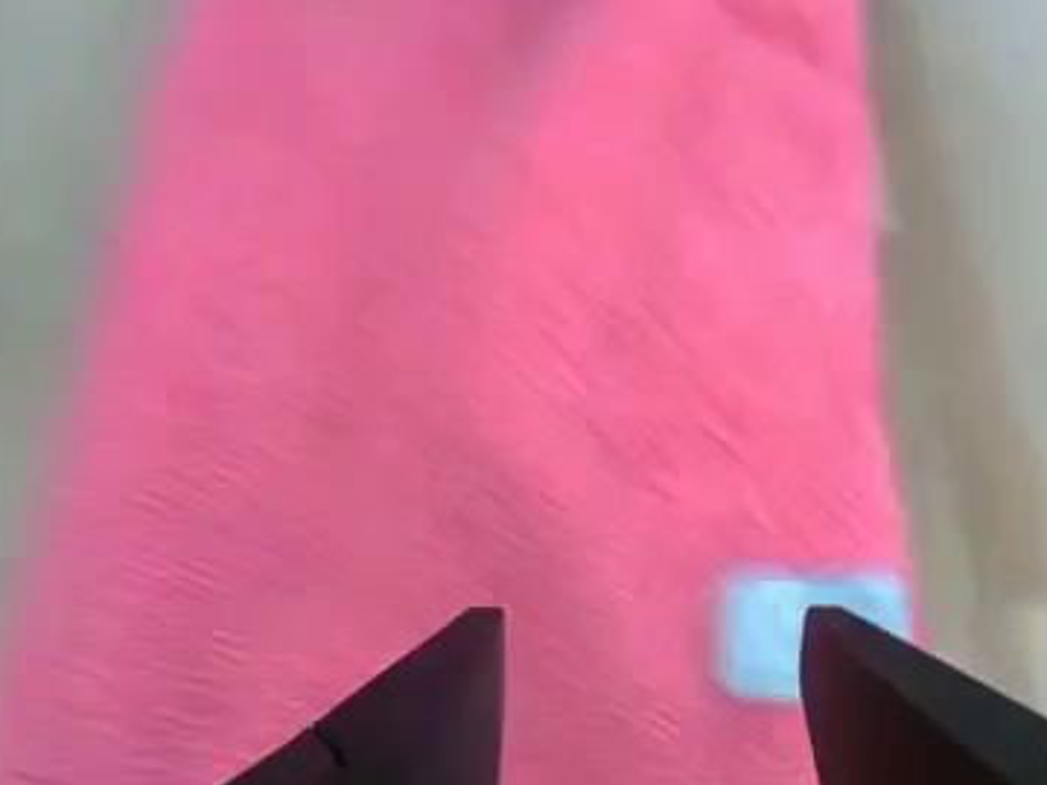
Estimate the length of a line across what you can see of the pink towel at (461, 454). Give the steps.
Actual span ≈ 14.5 cm
Endpoints: (75, 418), (894, 495)
Apparent span = sqrt((894 - 75)^2 + (495 - 418)^2) = 823 px
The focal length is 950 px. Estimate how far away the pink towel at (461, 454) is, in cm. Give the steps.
Distance = focal length * actual span / apparent span = 950 * 14.5 / 823 = 16.7 cm
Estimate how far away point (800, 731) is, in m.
0.156
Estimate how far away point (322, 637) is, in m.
0.153
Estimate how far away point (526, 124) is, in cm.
19.5
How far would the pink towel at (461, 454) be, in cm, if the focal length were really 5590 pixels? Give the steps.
Distance = focal length * actual span / apparent span = 5590 * 14.5 / 823 = 98.5 cm
